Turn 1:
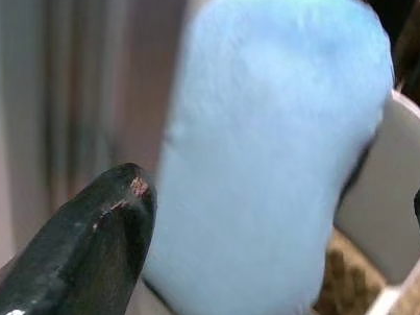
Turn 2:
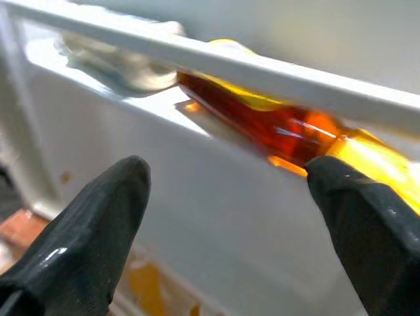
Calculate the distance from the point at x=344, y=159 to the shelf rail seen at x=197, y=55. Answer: 9.0 centimetres
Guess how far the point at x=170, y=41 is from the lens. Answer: 14.9 centimetres
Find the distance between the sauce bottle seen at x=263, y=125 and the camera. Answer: 14.9 centimetres
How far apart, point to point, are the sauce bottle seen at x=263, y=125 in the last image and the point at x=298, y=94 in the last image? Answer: 3.7 centimetres
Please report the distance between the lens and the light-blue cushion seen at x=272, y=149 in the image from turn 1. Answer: 50.4 centimetres
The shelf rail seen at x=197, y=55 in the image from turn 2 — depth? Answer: 14.1 centimetres
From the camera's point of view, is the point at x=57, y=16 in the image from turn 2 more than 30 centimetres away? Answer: no
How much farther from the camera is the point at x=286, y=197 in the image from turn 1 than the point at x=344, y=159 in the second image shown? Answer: 37.4 centimetres
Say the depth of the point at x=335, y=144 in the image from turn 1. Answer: 47.6 centimetres
